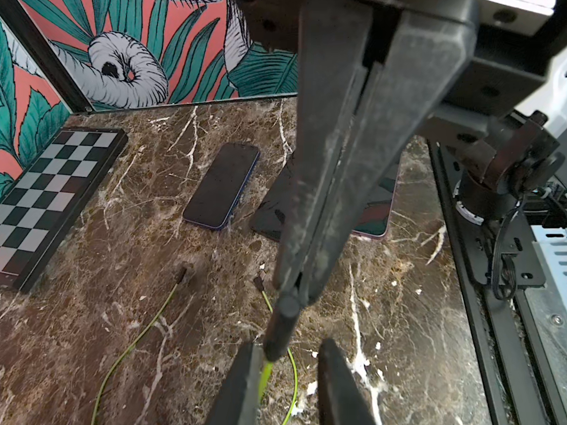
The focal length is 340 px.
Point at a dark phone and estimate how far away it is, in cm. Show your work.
Position in the image: (215, 197)
Opposite edges: (201, 225), (241, 144)
Size in pixels = sqrt((241 - 201)**2 + (225 - 144)**2) = 90 px
Actual size ~ 14.6 cm
Depth = focal length * actual size / size in pixels = 340 * 14.6 / 90 = 55.2 cm
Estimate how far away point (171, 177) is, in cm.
56.4
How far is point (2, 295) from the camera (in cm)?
47.6
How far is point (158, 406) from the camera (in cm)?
35.4
